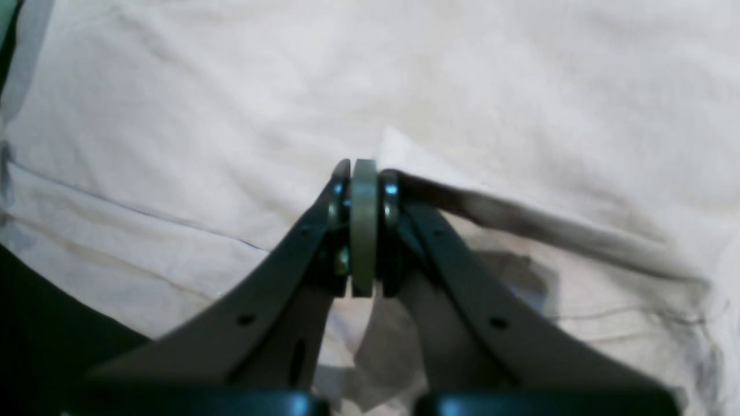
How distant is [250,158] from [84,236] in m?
0.177

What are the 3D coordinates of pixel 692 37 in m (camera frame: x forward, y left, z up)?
(0.131, -0.136, 0.072)

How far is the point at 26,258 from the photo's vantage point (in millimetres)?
295

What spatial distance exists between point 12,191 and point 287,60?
332mm

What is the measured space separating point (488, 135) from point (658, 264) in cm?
8.8

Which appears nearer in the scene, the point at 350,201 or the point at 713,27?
the point at 350,201

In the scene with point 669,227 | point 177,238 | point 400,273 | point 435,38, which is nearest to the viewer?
point 400,273

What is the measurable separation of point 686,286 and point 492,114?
0.352 feet

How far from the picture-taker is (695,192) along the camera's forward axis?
127mm

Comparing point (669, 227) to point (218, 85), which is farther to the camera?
point (218, 85)

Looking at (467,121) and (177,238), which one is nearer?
(467,121)

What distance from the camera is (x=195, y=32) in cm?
23.7

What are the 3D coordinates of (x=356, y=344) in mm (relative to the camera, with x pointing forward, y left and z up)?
(177, 7, -76)

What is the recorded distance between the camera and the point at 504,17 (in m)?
0.159

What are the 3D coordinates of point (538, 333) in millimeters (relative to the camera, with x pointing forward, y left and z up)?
(55, -30, -22)

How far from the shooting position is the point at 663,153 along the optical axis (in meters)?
0.131

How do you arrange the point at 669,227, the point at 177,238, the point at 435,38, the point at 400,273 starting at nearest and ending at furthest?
the point at 400,273, the point at 669,227, the point at 435,38, the point at 177,238

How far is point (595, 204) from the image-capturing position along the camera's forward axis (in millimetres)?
138

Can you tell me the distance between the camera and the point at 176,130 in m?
0.238

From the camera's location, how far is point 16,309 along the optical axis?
0.289m

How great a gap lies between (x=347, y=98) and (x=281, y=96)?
0.157 ft

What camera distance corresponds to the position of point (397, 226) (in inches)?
3.62

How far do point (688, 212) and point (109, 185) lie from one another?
370mm
